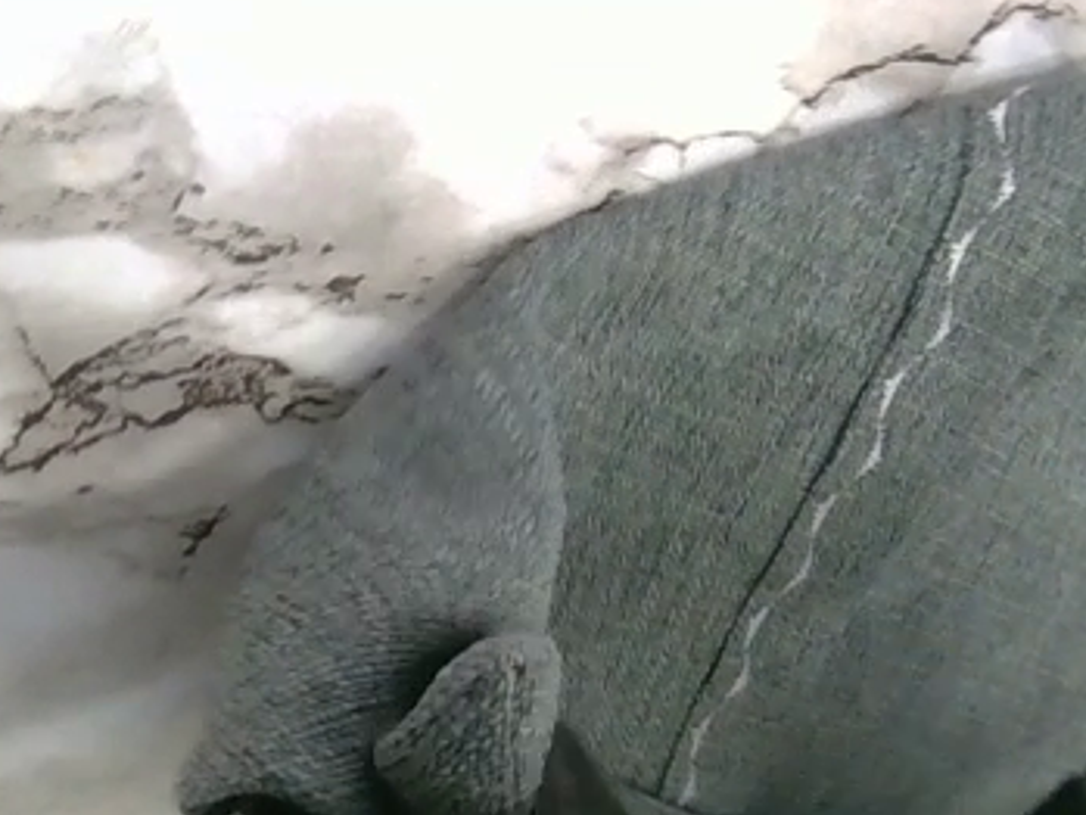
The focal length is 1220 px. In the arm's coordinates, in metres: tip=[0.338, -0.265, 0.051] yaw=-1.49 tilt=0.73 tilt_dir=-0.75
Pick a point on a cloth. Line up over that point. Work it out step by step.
Cloth: pixel (795, 477)
Spot straight below the gripper: (339, 651)
Offset right in the picture ≈ 0.085 m
Offset up in the picture ≈ 0.011 m
Picture right, in the arm's axes = (cos(yaw), sin(yaw)) = (cos(-1.49), sin(-1.49)) = (0.081, -0.997)
Picture up, in the arm's axes = (-sin(yaw), cos(yaw)) = (0.997, 0.081)
Move = offset right × picture right + offset up × picture up = 0.085 × (0.081, -0.997) + 0.011 × (0.997, 0.081) = (0.018, -0.084) m
Target = tip + move = (0.338, -0.265) + (0.018, -0.084) = (0.356, -0.349) m
Length of the move = √(0.018² + (-0.084)²) = 0.086 m
Lined up to begin with (within 0.02 m)? 0.086 ≥ 0.02, so no
